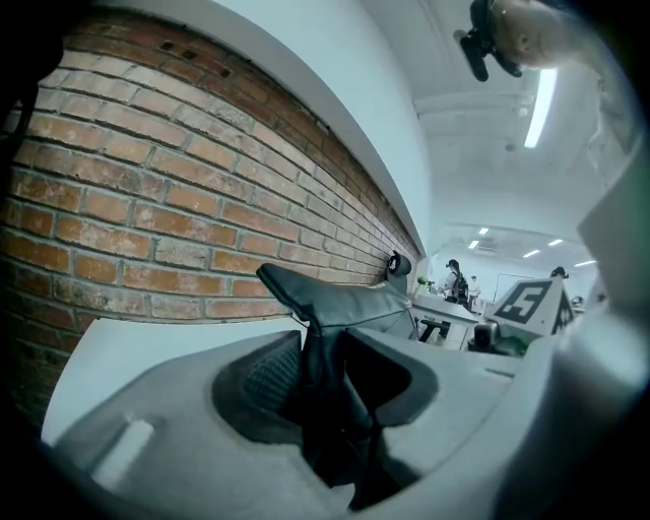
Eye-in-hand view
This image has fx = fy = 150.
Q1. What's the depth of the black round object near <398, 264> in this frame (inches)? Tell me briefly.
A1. Maybe 37.7 inches.

